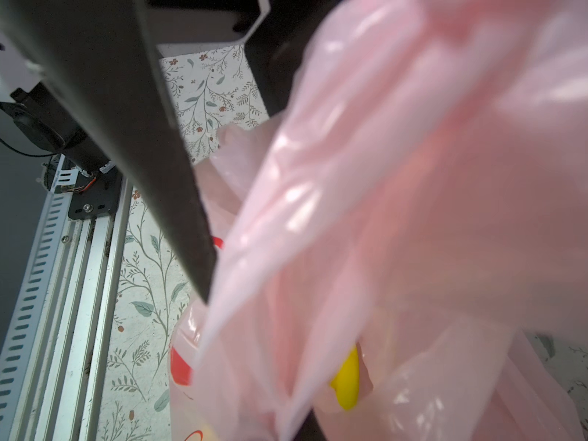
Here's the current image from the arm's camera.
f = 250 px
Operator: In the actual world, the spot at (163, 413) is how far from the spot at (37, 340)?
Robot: They're about 191 millimeters apart.
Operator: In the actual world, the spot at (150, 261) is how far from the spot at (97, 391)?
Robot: They're about 145 millimeters apart.
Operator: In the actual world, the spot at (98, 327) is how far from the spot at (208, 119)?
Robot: They're about 337 millimeters apart.
